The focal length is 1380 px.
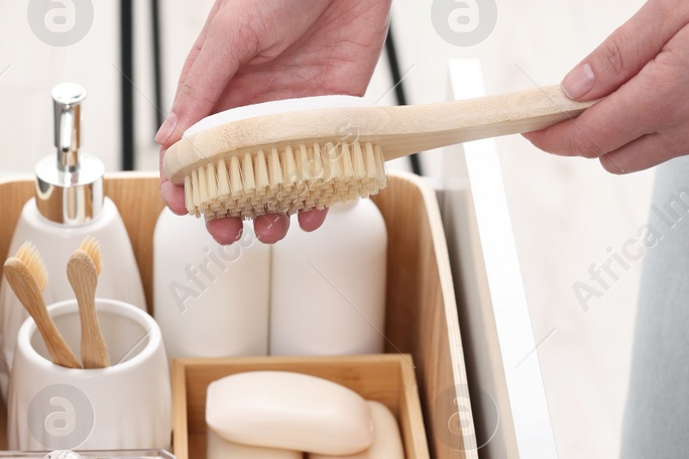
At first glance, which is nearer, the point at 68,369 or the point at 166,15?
the point at 68,369

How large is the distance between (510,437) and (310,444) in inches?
4.8

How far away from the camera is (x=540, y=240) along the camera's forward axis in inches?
67.6

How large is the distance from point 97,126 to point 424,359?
1.21m

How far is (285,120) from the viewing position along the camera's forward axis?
536mm

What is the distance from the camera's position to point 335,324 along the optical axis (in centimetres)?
69

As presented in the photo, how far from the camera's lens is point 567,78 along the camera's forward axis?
596mm

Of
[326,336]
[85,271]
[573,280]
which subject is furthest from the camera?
[573,280]

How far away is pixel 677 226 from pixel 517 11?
141cm

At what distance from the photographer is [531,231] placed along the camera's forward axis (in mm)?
1736

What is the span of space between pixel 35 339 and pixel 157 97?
2.62ft

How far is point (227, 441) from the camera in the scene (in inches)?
25.7

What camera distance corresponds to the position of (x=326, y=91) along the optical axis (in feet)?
2.33

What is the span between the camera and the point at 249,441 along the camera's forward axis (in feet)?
2.10

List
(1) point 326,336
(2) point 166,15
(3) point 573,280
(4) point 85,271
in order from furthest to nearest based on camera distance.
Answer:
(2) point 166,15, (3) point 573,280, (1) point 326,336, (4) point 85,271

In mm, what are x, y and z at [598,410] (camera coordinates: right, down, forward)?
(268, 191, 1476)

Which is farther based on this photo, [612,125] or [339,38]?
[339,38]

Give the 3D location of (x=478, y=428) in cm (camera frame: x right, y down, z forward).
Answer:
(6, 9, 65)

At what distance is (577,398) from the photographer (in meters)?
1.49

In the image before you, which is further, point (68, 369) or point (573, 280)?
point (573, 280)

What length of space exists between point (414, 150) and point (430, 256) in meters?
0.12

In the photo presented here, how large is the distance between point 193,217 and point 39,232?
74mm

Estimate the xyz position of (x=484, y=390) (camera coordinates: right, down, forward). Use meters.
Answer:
(0.06, 0.07, 0.63)
